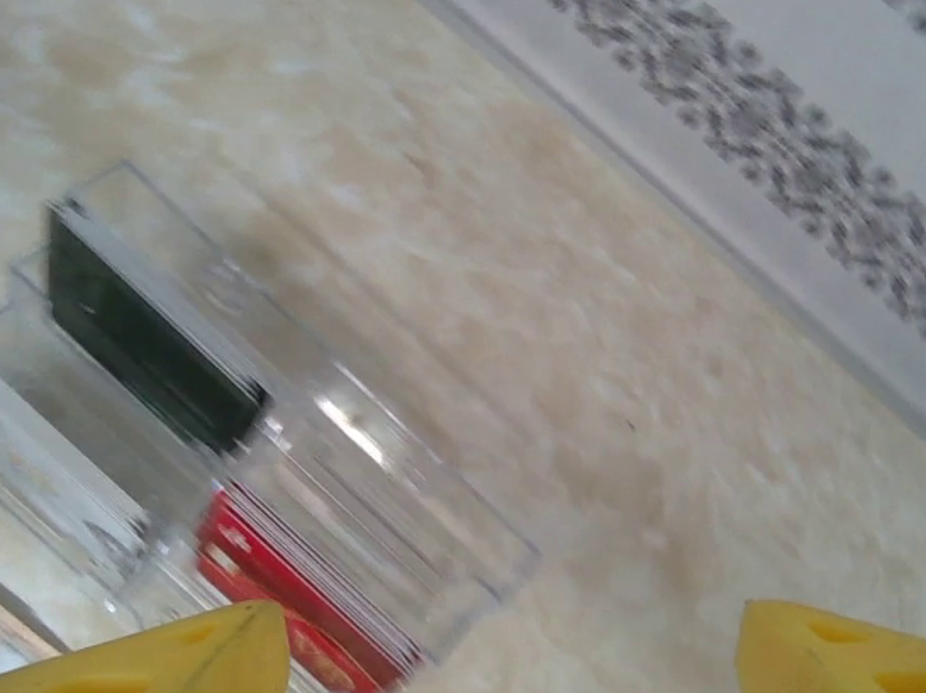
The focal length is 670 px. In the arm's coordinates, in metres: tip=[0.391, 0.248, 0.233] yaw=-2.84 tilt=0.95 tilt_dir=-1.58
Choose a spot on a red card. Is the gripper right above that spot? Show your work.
Red card: pixel (282, 587)
Going straight down, the gripper lands at: (319, 666)
Gap right in the picture ≈ -0.018 m
Gap up in the picture ≈ 0.024 m
Picture right, in the arm's axes = (cos(yaw), sin(yaw)) = (cos(-2.84), sin(-2.84)) = (-0.955, -0.297)
Picture up, in the arm's axes = (-sin(yaw), cos(yaw)) = (0.297, -0.955)
Move = gap right * picture right + gap up * picture up = -0.018 * (-0.955, -0.297) + 0.024 * (0.297, -0.955) = (0.024, -0.018) m
Target = tip + move = (0.391, 0.248) + (0.024, -0.018) = (0.415, 0.230) m
Length of the move = sqrt(0.024^2 + (-0.018)^2) = 0.030 m
Lined up (within 0.02 m)? 0.030 >= 0.02, so no
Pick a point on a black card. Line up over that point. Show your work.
Black card: pixel (146, 332)
Going straight down, the gripper lands at: (319, 666)
Gap right in the picture ≈ -0.073 m
Gap up in the picture ≈ 0.097 m
Picture right, in the arm's axes = (cos(yaw), sin(yaw)) = (cos(-2.84), sin(-2.84)) = (-0.955, -0.297)
Picture up, in the arm's axes = (-sin(yaw), cos(yaw)) = (0.297, -0.955)
Move = gap right * picture right + gap up * picture up = -0.073 * (-0.955, -0.297) + 0.097 * (0.297, -0.955) = (0.099, -0.071) m
Target = tip + move = (0.391, 0.248) + (0.099, -0.071) = (0.490, 0.177) m
Length of the move = sqrt(0.099^2 + (-0.071)^2) = 0.122 m
Lined up before moving (within 0.02 m)? 0.122 >= 0.02, so no
